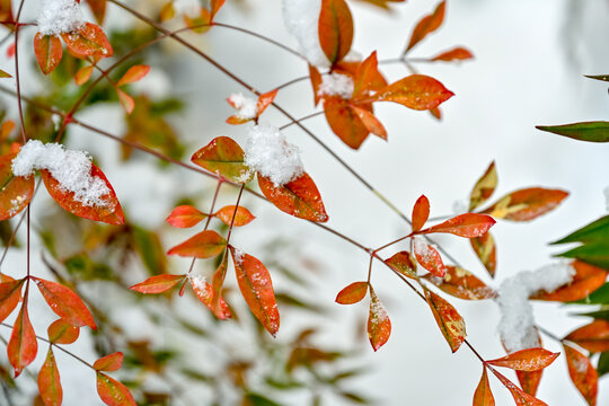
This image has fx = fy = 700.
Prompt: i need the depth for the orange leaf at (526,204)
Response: 13.0 in.

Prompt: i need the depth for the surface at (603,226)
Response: 11.4 in.

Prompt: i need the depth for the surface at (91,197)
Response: 10.1 in.

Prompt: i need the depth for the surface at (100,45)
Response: 10.7 in.

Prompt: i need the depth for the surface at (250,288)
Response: 10.6 in.

